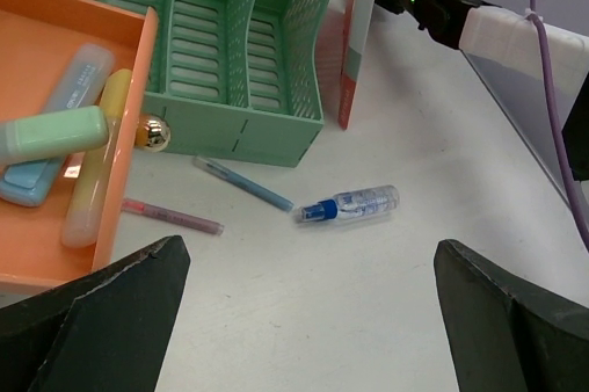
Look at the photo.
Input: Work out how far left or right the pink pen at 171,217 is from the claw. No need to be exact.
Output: For the pink pen at 171,217: 15 centimeters to the left.
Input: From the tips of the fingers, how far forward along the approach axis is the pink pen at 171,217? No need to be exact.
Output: Approximately 19 centimeters.
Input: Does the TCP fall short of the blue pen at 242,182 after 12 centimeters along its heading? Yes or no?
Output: Yes.
